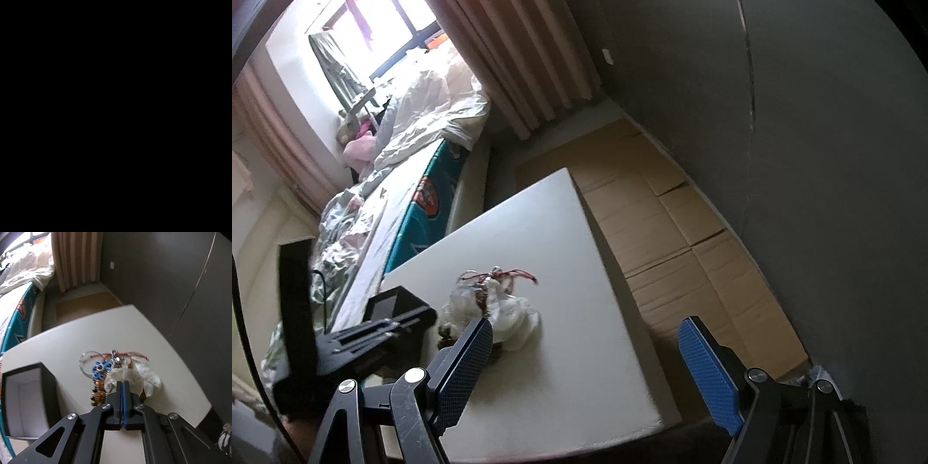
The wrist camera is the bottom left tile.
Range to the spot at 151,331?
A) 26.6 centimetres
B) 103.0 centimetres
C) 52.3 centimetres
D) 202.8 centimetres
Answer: A
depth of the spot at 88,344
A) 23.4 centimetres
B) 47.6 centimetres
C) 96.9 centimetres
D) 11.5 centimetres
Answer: A
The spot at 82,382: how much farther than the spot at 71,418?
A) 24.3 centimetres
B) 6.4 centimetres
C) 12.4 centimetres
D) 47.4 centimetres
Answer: C
